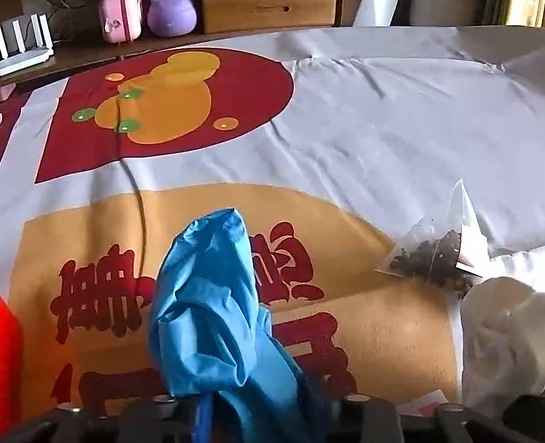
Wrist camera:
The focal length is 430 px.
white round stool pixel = Not in frame
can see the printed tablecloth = True
